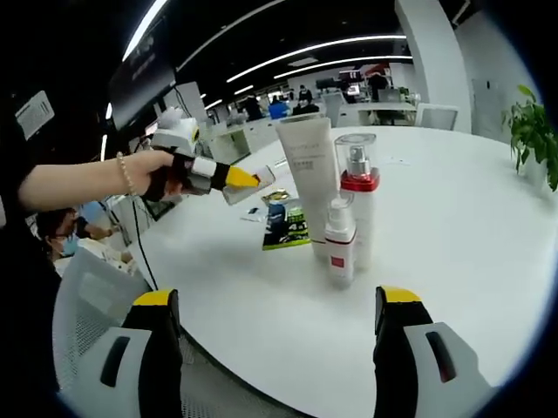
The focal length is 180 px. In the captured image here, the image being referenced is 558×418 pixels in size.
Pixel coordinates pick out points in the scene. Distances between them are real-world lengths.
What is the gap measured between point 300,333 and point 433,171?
1.622 feet

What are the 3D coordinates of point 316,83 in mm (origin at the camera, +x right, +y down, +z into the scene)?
(1092, -3510, 4142)

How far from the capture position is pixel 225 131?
3.28 m

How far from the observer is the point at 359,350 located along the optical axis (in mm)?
134

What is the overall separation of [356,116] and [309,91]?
10.387 feet

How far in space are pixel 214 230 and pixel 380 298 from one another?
0.39 meters

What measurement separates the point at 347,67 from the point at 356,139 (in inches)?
211.68

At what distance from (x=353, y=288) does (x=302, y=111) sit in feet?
9.01

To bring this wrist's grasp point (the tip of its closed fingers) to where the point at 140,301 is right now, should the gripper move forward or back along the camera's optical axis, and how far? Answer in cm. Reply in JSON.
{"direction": "back", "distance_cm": 5.6}

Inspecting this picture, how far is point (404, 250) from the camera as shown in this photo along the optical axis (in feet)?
0.72

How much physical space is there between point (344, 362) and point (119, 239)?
1.91 metres

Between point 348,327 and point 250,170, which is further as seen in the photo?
point 250,170

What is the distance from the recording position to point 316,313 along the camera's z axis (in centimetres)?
18.9

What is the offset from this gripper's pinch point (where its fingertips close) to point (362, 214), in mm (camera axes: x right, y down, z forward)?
(76, -51, 46)

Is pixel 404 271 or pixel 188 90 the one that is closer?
pixel 404 271

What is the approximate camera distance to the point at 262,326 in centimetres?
19.2

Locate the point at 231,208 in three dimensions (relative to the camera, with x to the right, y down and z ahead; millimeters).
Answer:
(-119, -5, 482)

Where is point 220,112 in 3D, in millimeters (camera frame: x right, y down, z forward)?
(-1614, -2803, 4613)

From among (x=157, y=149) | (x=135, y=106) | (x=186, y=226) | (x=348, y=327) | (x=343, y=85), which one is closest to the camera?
(x=348, y=327)

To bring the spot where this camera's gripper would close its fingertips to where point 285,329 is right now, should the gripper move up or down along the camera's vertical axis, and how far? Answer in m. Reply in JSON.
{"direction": "down", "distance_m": 0.083}

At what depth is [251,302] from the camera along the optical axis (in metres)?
0.23

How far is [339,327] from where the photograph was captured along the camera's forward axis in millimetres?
165

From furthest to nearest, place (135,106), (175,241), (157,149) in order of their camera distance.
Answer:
(135,106), (175,241), (157,149)

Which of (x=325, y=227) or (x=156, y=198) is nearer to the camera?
(x=325, y=227)

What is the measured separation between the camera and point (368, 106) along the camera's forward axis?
2.14 m

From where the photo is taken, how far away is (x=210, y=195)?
0.61 m

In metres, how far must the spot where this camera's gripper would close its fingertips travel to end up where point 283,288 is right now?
0.12
